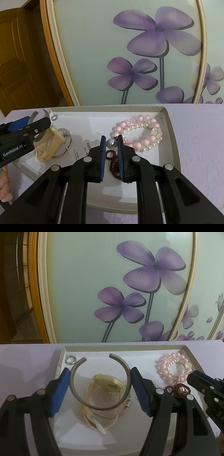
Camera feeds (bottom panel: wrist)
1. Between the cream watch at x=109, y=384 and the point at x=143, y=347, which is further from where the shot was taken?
the point at x=143, y=347
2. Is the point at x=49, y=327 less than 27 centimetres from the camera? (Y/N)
N
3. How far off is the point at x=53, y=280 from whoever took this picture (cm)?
Around 39.5 centimetres.
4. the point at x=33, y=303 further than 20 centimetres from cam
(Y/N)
Y
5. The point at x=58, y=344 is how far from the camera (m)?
Looks like 0.234 metres.
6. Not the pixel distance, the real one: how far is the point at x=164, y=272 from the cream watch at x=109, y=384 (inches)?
23.6 inches or so.
